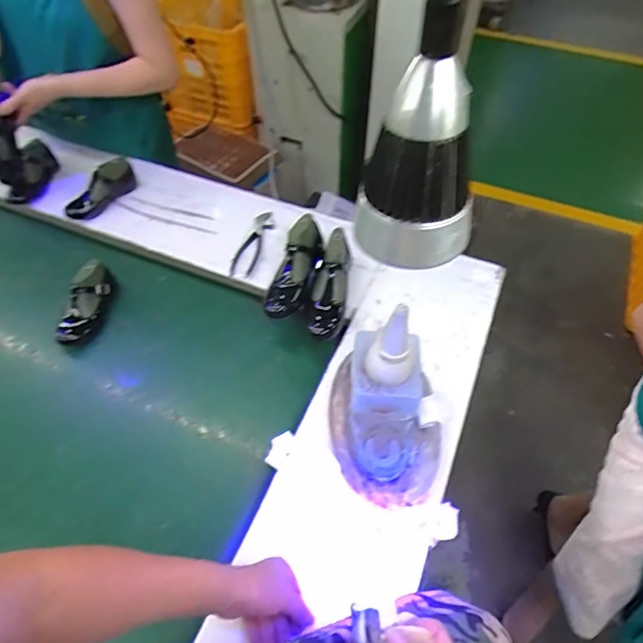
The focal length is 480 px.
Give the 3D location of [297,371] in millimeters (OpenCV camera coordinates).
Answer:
(-48, 99, 962)

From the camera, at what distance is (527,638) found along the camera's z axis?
119.3 centimetres

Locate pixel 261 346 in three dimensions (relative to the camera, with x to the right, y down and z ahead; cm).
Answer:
(-12.3, 5.1, 98.1)

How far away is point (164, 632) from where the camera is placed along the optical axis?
2.073 feet

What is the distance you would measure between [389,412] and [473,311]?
31.6 cm

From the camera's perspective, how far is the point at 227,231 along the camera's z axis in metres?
1.131

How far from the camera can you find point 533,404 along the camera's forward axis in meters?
1.669

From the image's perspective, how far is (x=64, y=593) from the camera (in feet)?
1.409

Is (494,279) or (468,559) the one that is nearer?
(494,279)

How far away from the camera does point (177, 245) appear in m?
1.104

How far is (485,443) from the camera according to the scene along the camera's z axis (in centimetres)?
158.5

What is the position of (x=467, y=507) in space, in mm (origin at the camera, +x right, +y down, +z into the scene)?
(448, 574, 1481)

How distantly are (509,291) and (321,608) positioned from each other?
1.656m

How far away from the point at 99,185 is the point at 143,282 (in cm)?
27.5

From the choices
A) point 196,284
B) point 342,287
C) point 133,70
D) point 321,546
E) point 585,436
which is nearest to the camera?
point 321,546

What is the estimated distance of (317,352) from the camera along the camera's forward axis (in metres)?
0.946

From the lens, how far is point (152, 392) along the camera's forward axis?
99.6 centimetres

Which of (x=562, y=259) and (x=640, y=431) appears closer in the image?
(x=640, y=431)

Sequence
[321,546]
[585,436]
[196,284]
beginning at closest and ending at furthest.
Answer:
[321,546] → [196,284] → [585,436]

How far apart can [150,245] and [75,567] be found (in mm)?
786

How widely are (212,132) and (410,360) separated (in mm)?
1292

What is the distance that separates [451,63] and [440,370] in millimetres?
739

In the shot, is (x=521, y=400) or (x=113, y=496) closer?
(x=113, y=496)
